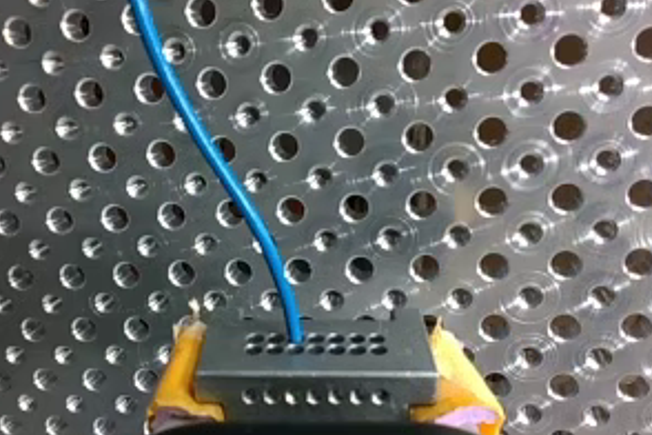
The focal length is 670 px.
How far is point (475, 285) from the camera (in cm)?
20.4
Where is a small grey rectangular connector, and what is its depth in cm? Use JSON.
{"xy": [358, 373], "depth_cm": 11.9}
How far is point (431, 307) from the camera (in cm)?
20.9
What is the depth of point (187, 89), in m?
0.20
